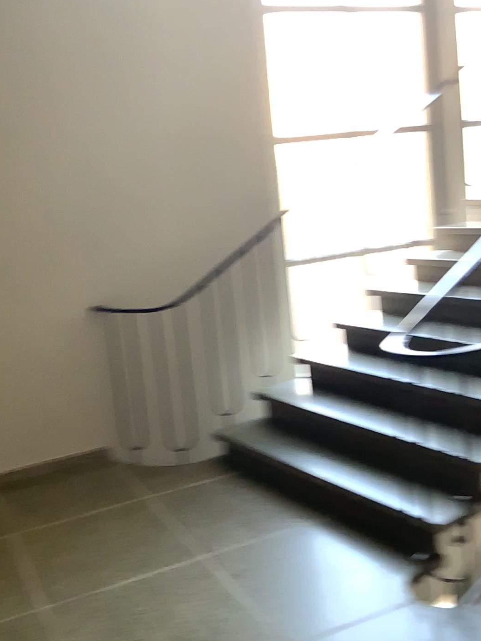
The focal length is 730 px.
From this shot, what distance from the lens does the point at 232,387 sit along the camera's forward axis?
472 centimetres

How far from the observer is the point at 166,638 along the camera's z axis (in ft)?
8.44

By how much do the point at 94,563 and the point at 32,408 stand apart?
1.31 m

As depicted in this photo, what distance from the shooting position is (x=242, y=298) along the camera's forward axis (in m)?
4.71

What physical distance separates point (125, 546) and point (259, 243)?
86.1 inches

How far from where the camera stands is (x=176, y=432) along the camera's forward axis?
4.43 metres

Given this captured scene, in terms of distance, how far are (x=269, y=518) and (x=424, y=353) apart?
124 centimetres

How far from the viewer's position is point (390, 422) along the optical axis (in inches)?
143

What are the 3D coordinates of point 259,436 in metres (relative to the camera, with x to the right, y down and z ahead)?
(0.11, 0.67, 4.32)

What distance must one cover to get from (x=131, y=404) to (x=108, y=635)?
1.87m

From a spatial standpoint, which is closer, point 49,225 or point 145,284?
point 49,225

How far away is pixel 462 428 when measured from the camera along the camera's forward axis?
11.4ft

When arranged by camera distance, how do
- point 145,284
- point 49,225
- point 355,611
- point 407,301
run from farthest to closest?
point 407,301 > point 145,284 > point 49,225 > point 355,611

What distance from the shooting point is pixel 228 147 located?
4551mm

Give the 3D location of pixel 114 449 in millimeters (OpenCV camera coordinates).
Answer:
(-756, 777, 4419)

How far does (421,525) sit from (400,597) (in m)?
0.27

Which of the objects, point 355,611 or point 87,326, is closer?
point 355,611

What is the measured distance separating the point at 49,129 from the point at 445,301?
248 cm

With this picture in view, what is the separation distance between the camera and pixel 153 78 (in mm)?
4271

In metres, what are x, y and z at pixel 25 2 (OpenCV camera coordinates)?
(-1.17, -1.73, 3.88)

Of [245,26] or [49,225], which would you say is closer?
[49,225]

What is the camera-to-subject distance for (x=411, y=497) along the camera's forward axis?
10.3 feet

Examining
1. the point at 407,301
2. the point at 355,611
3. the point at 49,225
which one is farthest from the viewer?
the point at 407,301
